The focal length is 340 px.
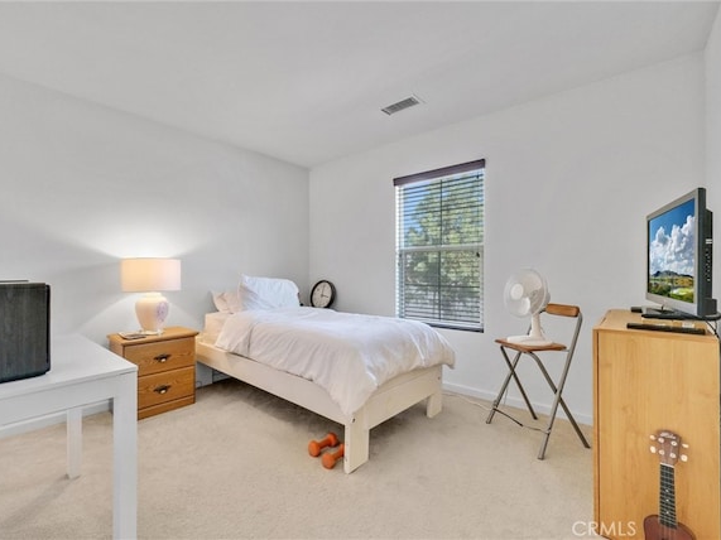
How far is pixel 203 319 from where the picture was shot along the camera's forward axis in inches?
132

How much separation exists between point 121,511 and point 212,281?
2.47 m

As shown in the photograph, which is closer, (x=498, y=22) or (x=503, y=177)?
(x=498, y=22)

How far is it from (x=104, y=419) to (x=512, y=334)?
3.27 m

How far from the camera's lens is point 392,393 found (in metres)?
2.17

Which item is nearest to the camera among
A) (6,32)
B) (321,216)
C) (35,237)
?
(6,32)

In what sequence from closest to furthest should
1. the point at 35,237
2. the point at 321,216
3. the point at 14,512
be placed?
the point at 14,512 < the point at 35,237 < the point at 321,216

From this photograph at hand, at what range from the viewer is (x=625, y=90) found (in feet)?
7.92

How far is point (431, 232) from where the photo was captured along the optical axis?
3.40 metres

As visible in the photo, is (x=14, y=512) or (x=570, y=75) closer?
(x=14, y=512)

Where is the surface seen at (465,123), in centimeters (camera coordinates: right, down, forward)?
(94, -133, 311)

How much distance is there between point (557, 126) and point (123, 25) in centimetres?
296

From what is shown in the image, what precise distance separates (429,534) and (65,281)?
2934 millimetres

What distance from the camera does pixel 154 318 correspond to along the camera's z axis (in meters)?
2.72

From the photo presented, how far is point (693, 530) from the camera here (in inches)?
49.5

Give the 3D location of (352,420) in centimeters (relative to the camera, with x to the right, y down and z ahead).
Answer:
(-5, 84, 188)

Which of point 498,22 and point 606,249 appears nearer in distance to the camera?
point 498,22

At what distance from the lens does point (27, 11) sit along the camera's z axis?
67.3 inches

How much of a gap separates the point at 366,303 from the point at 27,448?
290 cm

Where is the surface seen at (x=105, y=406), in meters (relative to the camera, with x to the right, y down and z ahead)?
(-2.05, 1.10, 2.64)

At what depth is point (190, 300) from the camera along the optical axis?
3244 mm

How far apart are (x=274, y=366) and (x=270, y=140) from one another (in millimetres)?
2341

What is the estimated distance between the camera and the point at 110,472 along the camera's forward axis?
1.82 meters
